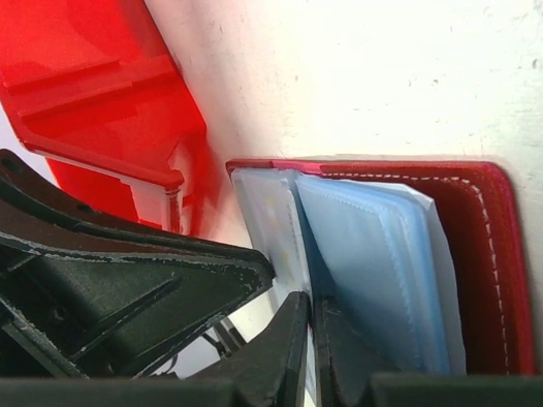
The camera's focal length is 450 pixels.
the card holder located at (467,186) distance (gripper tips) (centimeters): 8.2
